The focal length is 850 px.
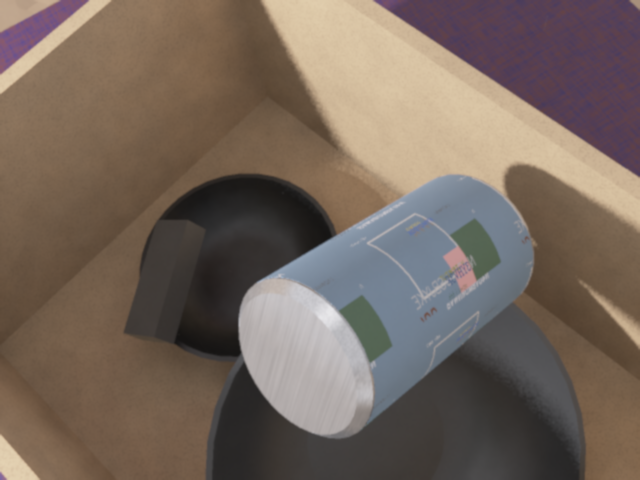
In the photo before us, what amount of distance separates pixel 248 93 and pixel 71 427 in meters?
0.24

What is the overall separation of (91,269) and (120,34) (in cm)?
17.1

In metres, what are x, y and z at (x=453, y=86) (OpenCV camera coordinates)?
(0.061, -0.070, 0.392)

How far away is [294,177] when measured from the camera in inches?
22.17

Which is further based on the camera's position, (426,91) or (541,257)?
(541,257)

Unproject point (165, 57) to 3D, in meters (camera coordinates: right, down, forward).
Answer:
(-0.087, -0.103, 0.483)

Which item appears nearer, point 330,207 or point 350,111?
point 350,111

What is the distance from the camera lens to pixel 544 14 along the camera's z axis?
59.9 cm

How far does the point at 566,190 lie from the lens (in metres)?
0.39

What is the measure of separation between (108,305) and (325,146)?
175mm

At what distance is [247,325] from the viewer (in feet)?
1.06

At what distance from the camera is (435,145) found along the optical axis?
0.45 metres

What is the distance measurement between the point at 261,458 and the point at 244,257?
141mm

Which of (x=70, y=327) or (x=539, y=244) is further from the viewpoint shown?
(x=70, y=327)

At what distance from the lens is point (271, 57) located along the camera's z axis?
1.745 ft

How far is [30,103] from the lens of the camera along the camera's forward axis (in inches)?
16.79

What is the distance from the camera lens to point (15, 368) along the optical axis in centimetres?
52.9
